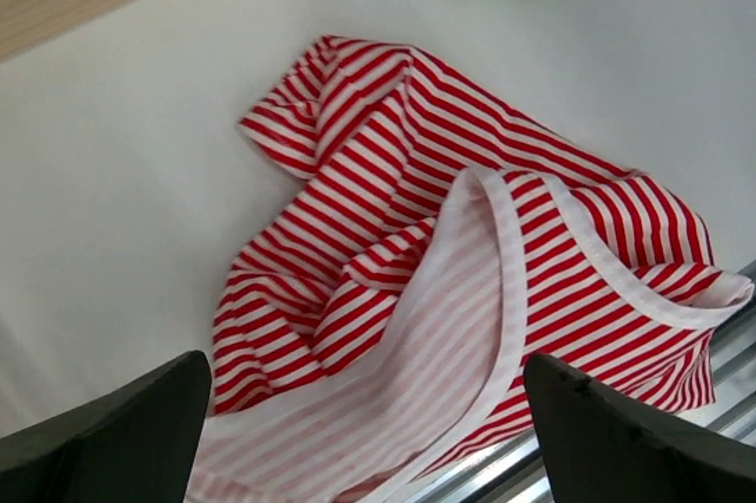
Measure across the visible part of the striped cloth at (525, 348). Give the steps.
True size ≈ 30.6 cm
Endpoints: (222, 300), (709, 378)
Apparent size = sqrt((709 - 222)^2 + (378 - 300)^2) = 493 px
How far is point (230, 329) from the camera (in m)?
0.30
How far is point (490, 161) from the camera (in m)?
0.33
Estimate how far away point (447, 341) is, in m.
0.28
